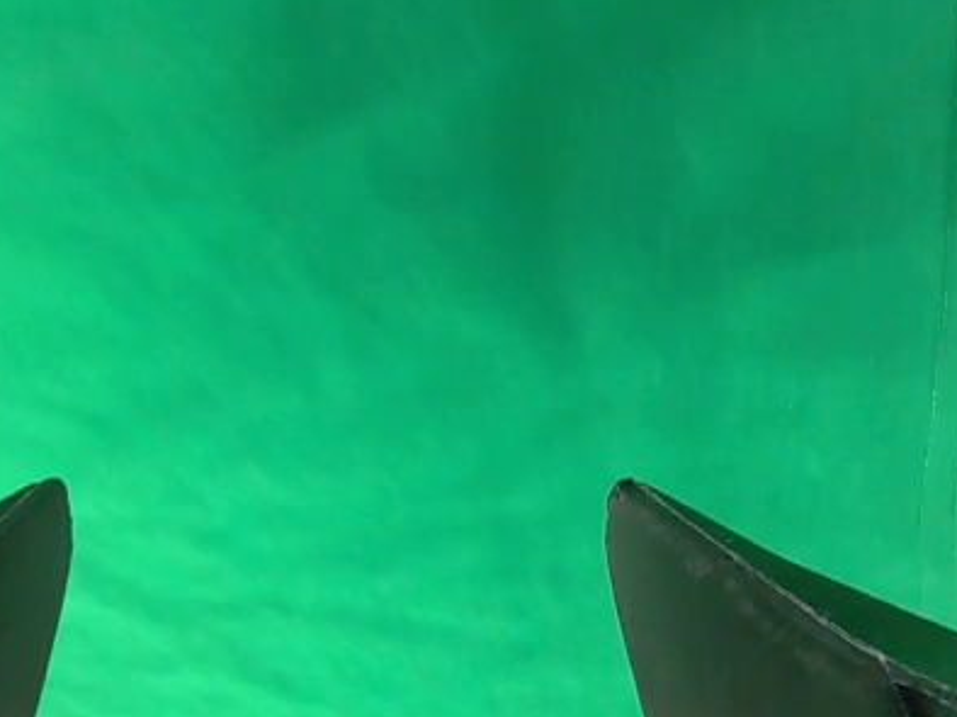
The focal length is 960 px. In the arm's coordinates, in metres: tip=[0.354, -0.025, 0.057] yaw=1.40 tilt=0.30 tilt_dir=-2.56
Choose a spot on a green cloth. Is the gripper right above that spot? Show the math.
Green cloth: at (338, 176)
Spot straight below the gripper: (391, 325)
Error right in the picture: about -0.011 m
Error up in the picture: about 0.032 m
Picture right, in the arm's axes = (cos(yaw), sin(yaw)) = (cos(1.40), sin(1.40)) = (0.170, 0.985)
Picture up, in the arm's axes = (-sin(yaw), cos(yaw)) = (-0.985, 0.170)
Move = error right * picture right + error up * picture up = -0.011 * (0.170, 0.985) + 0.032 * (-0.985, 0.170) = (-0.033, -0.005) m
New position = tip + move = (0.354, -0.025) + (-0.033, -0.005) = (0.321, -0.030) m
Length of the move = sqrt((-0.033)^2 + (-0.005)^2) = 0.033 m
Lined up (within 0.02 m)? 0.033 >= 0.02, so no
